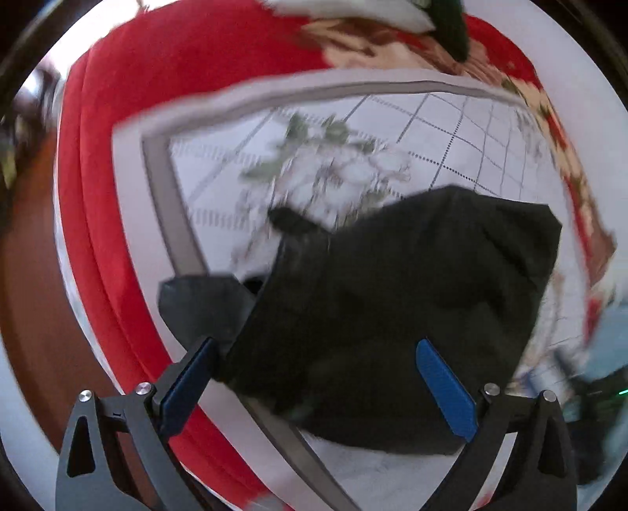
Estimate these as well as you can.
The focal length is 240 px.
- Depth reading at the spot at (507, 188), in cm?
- About 24.2cm
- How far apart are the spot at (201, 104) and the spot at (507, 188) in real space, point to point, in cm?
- About 38.6cm
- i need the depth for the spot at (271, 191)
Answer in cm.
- About 18.6cm
